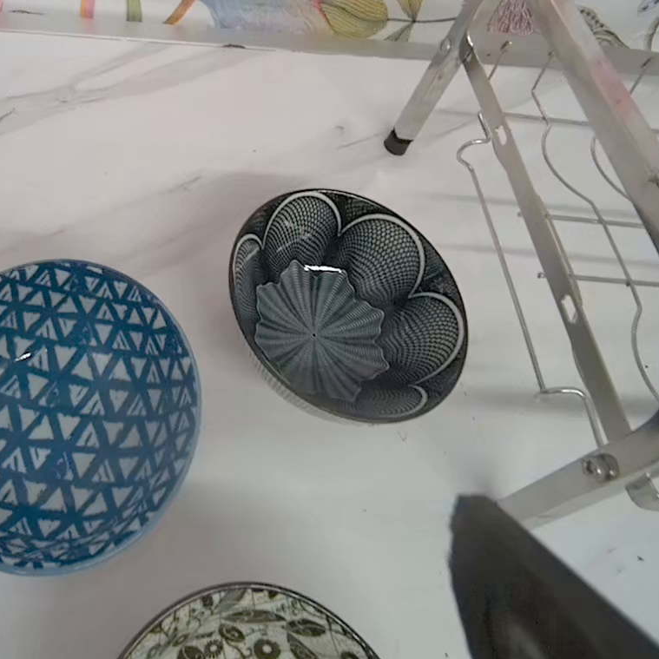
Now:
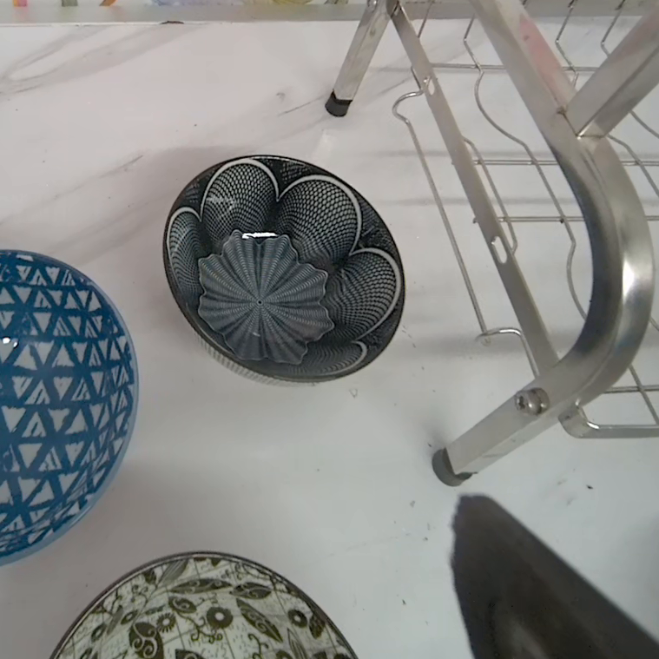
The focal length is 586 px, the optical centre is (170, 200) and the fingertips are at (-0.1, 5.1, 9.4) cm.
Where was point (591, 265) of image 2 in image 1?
out of view
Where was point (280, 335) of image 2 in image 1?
[335, 371]
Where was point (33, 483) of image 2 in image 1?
[86, 493]
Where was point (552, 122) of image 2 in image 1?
[644, 189]
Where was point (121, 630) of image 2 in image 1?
[171, 652]
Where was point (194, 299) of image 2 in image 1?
[252, 325]
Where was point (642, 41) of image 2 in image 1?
out of view
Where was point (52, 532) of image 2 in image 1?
[114, 546]
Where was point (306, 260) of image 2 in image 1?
[364, 297]
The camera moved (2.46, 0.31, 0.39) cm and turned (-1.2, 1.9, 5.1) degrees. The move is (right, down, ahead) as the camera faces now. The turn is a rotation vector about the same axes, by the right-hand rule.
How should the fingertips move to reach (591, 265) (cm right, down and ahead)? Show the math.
Match in image 1: out of view, so can't triangulate
Depth ≈ 19.5 cm
Right of the camera ≈ 14.1 cm
Down from the camera ≈ 2.0 cm
From the fingertips = (right, down, depth) - fingertips = (14.1, 2.0, 19.5) - (-0.1, 5.1, 9.4) = (14.2, -3.1, 10.1) cm
Between the fingers? no
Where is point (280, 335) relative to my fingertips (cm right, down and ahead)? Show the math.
Match in image 1: (335, 371)
Lens distortion: small
Corrected for the turn = (335, 371) rotated by (1.2, -1.9, -5.1) degrees = (327, 342)
Shift in x = 327 - 280 = 47 px
Pixels from centre = 327 - 170 = 157 px
Depth = (focal length · move right - pixels from centre · move ahead) / shift = (586 · 2.46 - 157 · 0.39) / 47 = (1441.56 - 61.23) / 47 = 1380.33 / 47 = 29.4 cm
Right of the camera ≈ 5.5 cm
Down from the camera ≈ 6.4 cm
From the fingertips = (right, down, depth) - fingertips = (5.5, 6.4, 29.4) - (-0.1, 5.1, 9.4) = (5.6, 1.3, 20.0) cm
Between the fingers? no
